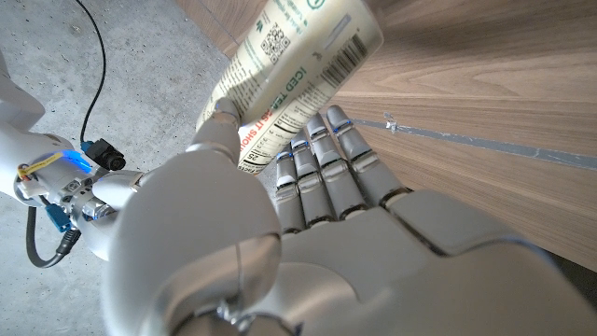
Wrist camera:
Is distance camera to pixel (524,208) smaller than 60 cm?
Yes
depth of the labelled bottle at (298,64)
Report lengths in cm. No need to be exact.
11 cm
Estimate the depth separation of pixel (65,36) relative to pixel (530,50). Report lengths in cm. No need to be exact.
43 cm
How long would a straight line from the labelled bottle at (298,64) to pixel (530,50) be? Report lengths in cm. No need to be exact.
19 cm
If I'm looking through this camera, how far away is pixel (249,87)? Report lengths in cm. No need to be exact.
12 cm
